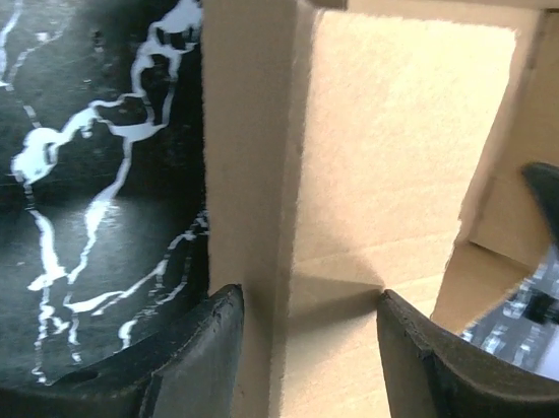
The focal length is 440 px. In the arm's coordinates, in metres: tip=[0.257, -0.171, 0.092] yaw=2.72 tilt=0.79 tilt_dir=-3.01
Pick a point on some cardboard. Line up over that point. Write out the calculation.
Cardboard: pixel (387, 101)
Going straight down, the gripper lands at: (308, 297)
Error right in the image ~ 0.008 m
Error up in the image ~ 0.066 m
Image right, in the arm's axes = (cos(yaw), sin(yaw)) = (cos(2.72), sin(2.72)) = (-0.912, 0.409)
Image up, in the arm's axes = (-sin(yaw), cos(yaw)) = (-0.409, -0.912)
Move = error right * image right + error up * image up = 0.008 * (-0.912, 0.409) + 0.066 * (-0.409, -0.912) = (-0.034, -0.057) m
Target = tip + move = (0.257, -0.171) + (-0.034, -0.057) = (0.223, -0.228) m
Length of the move = sqrt((-0.034)**2 + (-0.057)**2) = 0.066 m
Already lined up (within 0.02 m)? 0.066 >= 0.02, so no
